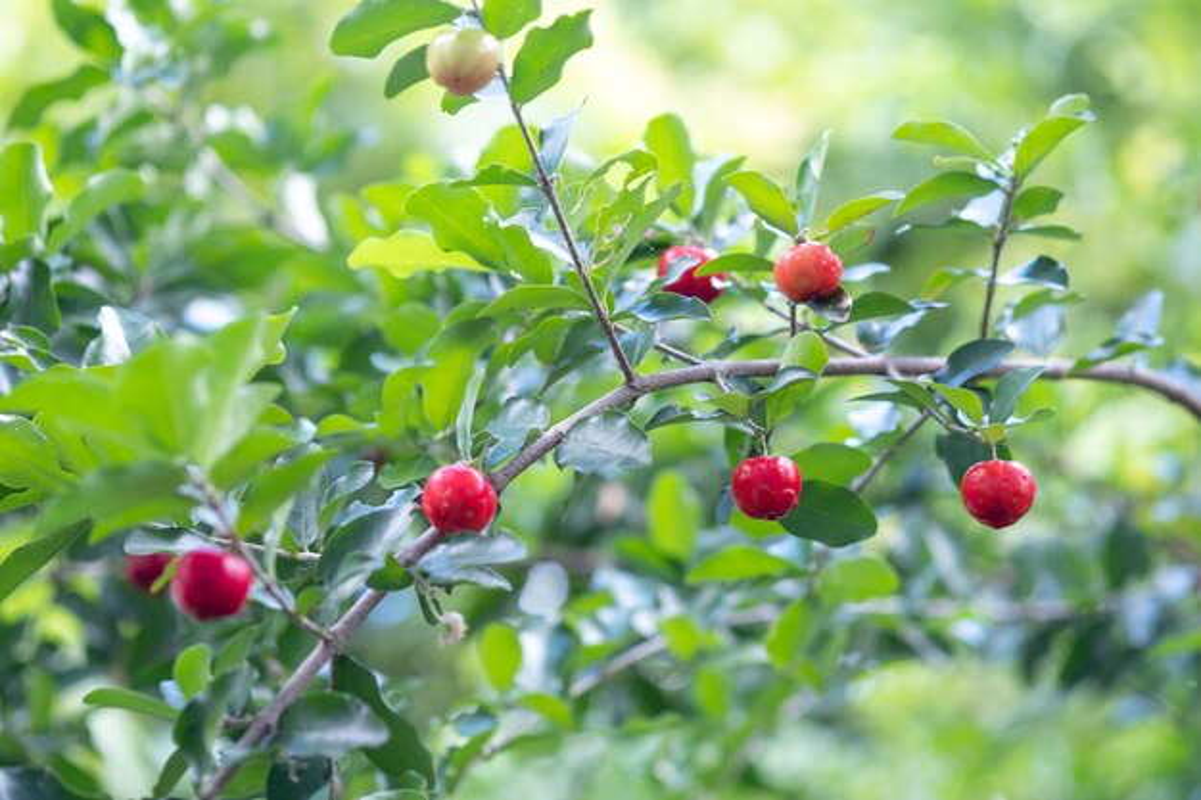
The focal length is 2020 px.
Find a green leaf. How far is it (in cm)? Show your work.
Pixel: (409, 256)
Edge pixels: (352, 252), (486, 269)
Size in the image = sqrt((486 - 352)^2 + (269 - 252)^2) = 135 px
Actual size: about 3.8 cm
Depth = focal length * actual size / size in the image = 2020 * 3.8 / 135 = 56.9 cm
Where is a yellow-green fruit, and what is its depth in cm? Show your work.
Pixel: (463, 60)
Edge pixels: (426, 66), (499, 54)
Size in the image = sqrt((499 - 426)^2 + (66 - 54)^2) = 74 px
Actual size: about 1.9 cm
Depth = focal length * actual size / size in the image = 2020 * 1.9 / 74 = 51.9 cm
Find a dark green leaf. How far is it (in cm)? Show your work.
Pixel: (398, 726)
Edge pixels: (338, 657), (430, 783)
Size in the image = sqrt((430 - 338)^2 + (783 - 657)^2) = 156 px
Actual size: about 4.2 cm
Depth = focal length * actual size / size in the image = 2020 * 4.2 / 156 = 54.4 cm
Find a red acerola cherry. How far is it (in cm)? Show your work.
Pixel: (211, 584)
Edge pixels: (171, 588), (252, 580)
Size in the image = sqrt((252 - 171)^2 + (588 - 580)^2) = 81 px
Actual size: about 1.9 cm
Depth = focal length * actual size / size in the image = 2020 * 1.9 / 81 = 47.4 cm
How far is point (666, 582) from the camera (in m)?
0.756
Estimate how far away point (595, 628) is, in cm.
74.2
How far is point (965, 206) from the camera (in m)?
0.607
